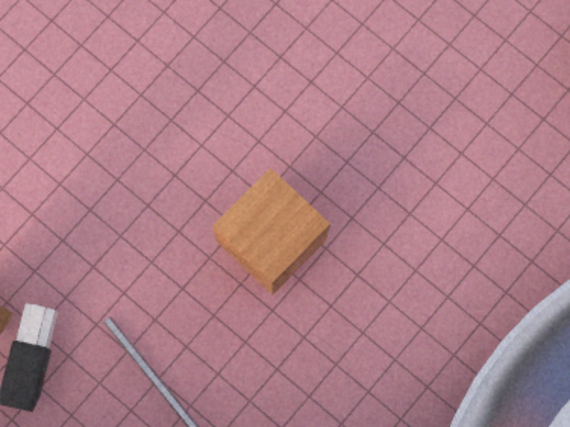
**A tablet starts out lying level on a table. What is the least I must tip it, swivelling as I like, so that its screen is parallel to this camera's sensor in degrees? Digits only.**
13

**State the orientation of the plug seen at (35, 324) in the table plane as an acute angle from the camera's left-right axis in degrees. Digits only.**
78

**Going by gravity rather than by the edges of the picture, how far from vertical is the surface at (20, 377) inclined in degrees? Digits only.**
90

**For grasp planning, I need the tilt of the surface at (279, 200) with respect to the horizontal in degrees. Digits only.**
0

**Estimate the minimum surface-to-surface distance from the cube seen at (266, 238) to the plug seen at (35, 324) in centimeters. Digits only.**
6.8

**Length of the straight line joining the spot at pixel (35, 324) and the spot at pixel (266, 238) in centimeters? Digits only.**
9.5

